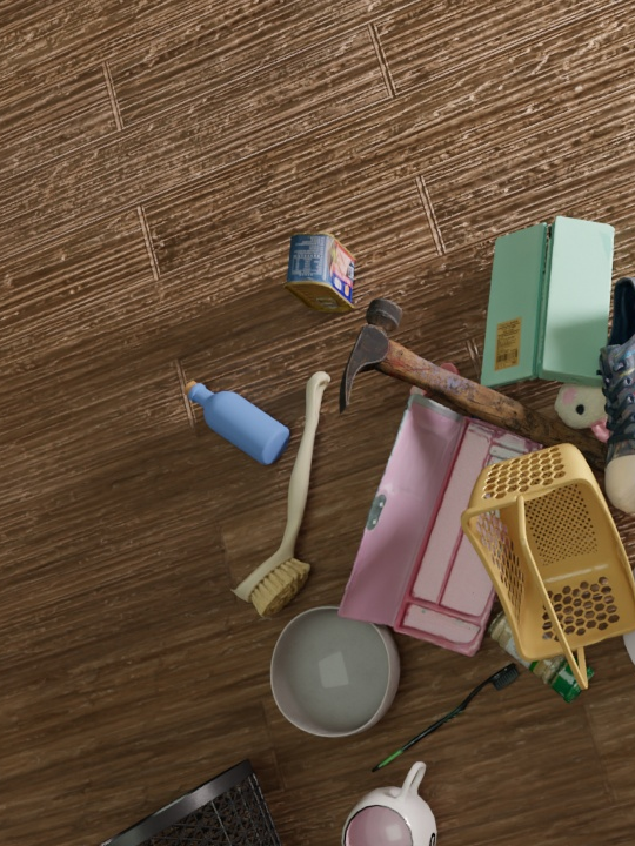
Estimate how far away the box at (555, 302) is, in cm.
110.8
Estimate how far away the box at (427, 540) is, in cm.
108.9
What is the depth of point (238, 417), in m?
1.169
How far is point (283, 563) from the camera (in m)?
1.133
